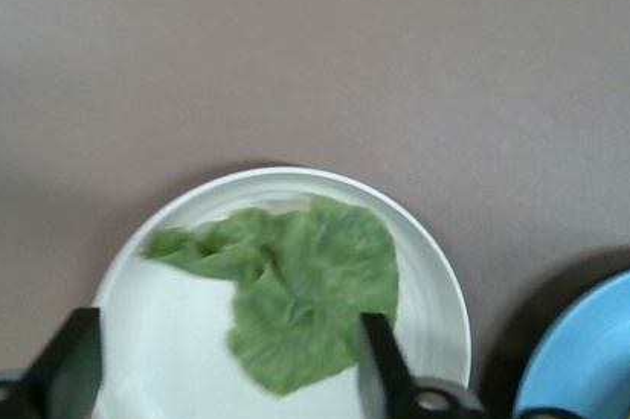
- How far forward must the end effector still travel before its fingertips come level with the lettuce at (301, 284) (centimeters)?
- around 13.6 centimeters
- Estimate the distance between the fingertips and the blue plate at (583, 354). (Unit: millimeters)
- around 241 millimeters
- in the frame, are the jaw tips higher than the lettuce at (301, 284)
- no
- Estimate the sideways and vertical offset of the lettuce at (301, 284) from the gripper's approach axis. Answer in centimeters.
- 2.7 centimeters right, 2.9 centimeters down
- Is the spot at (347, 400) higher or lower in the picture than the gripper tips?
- lower
